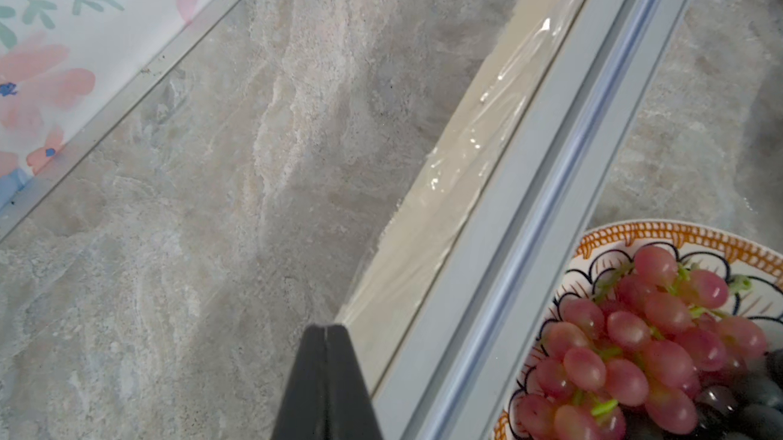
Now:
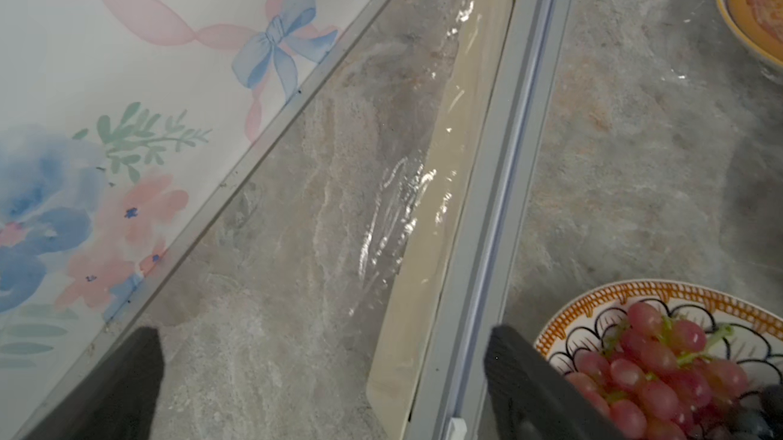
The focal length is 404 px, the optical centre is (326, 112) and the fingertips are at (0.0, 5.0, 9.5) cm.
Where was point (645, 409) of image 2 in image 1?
[648, 372]
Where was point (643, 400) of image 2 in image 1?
[649, 362]
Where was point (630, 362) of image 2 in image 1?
[634, 315]
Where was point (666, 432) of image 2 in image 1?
[670, 400]
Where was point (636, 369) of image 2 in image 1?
[641, 324]
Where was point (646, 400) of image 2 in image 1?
[654, 362]
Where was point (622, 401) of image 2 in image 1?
[619, 360]
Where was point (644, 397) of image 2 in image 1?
[651, 359]
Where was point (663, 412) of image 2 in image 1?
[673, 378]
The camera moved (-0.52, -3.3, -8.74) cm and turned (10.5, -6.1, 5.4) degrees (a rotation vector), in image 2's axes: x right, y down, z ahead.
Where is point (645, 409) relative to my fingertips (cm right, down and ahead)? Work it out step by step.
Same point in image 1: (648, 372)
Lens distortion: small
Without the rotation = (648, 372) rotated by (-10.5, 6.1, -5.4) degrees = (821, 487)
Disparity in x = 821 - 645 = 176 px
Pixels from centre = 821 - 326 = 495 px
Depth = (focal length × move right - pixels from centre × move ahead) / disparity = (404 × (-0.52) - 495 × (-8.74)) / 176 = (-210.08 - (-4326.3)) / 176 = 4116.22 / 176 = 23.4 cm
Right of the camera ≈ 18.6 cm
Down from the camera ≈ 16.1 cm
From the fingertips = (right, down, depth) - fingertips = (18.6, 16.1, 23.4) - (0.0, 5.0, 9.5) = (18.6, 11.1, 13.9) cm
Between the fingers? no
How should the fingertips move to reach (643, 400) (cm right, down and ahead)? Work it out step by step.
Same point in image 1: (649, 362)
Lens distortion: small
Without the rotation = (649, 362) rotated by (-10.5, 6.1, -5.4) degrees = (819, 472)
Disparity in x = 819 - 643 = 176 px
Pixels from centre = 819 - 326 = 493 px
Depth = (focal length × move right - pixels from centre × move ahead) / disparity = (404 × (-0.52) - 493 × (-8.74)) / 176 = (-210.08 - (-4308.82)) / 176 = 4098.74 / 176 = 23.3 cm
Right of the camera ≈ 18.5 cm
Down from the camera ≈ 15.6 cm
From the fingertips = (right, down, depth) - fingertips = (18.5, 15.6, 23.3) - (0.0, 5.0, 9.5) = (18.5, 10.6, 13.8) cm
Between the fingers? no
